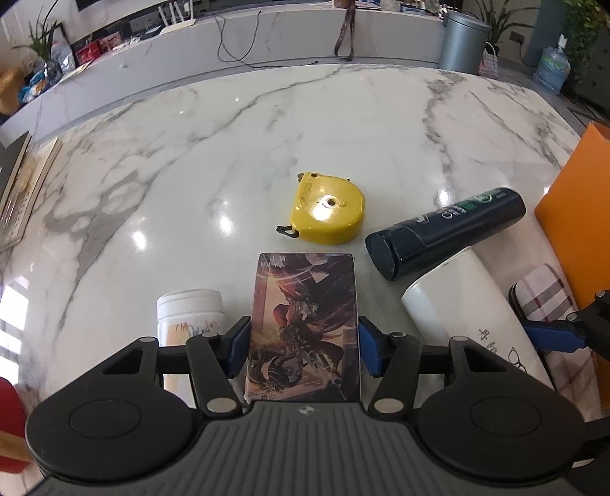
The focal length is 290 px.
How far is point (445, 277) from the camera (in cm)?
14.1
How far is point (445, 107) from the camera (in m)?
0.296
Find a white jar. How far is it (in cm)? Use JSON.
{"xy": [191, 305], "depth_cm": 14.4}
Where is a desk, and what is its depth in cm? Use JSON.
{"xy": [267, 126], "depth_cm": 27.0}
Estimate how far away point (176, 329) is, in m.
0.139
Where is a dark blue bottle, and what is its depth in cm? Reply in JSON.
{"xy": [446, 233], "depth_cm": 15.8}
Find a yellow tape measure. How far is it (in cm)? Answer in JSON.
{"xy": [328, 214], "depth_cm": 18.4}
